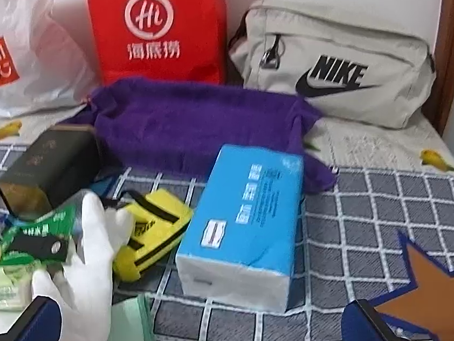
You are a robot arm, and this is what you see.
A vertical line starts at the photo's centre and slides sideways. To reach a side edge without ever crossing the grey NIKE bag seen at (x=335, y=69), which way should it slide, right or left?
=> Left.
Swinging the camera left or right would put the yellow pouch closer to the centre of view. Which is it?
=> Left.
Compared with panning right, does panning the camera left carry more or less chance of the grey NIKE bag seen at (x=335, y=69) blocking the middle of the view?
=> Less.
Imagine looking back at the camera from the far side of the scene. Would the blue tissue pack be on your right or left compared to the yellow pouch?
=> Left.
